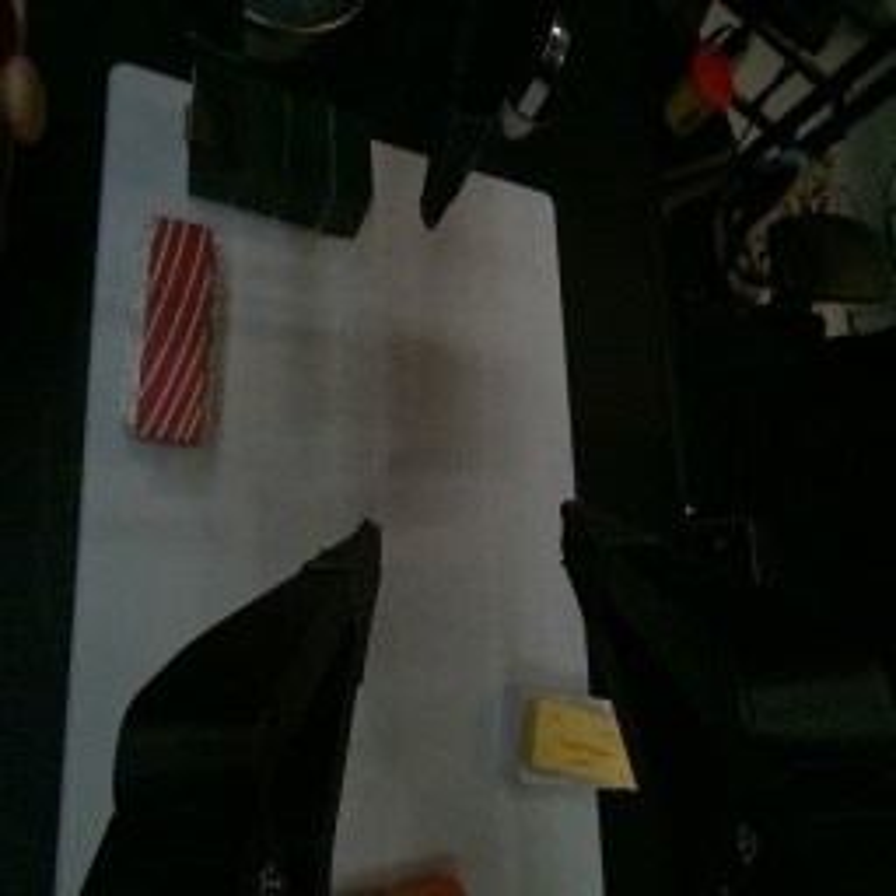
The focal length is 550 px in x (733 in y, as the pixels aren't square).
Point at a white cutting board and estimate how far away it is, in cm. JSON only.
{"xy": [386, 421], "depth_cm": 33.3}
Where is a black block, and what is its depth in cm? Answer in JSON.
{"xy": [274, 159], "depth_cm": 29.0}
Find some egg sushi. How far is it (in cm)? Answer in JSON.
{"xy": [579, 740], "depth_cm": 31.5}
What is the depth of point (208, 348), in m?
0.271
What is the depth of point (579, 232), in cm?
43.1
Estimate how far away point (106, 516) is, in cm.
26.0
